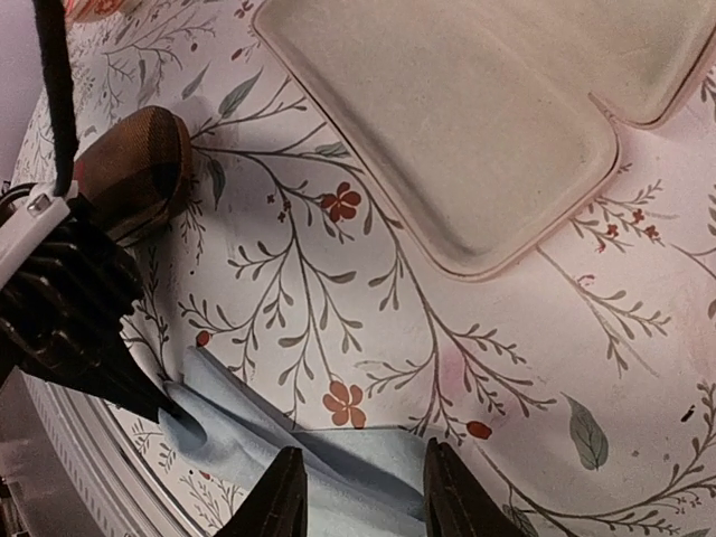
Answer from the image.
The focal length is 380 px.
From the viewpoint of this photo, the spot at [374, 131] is 5 in away.
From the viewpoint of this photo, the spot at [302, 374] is 6 in away.
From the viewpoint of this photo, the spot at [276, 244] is 6 in away.
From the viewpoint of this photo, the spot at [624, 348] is 4 in away.
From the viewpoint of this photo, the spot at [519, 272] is 4 in away.
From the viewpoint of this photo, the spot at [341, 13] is 6 in away.
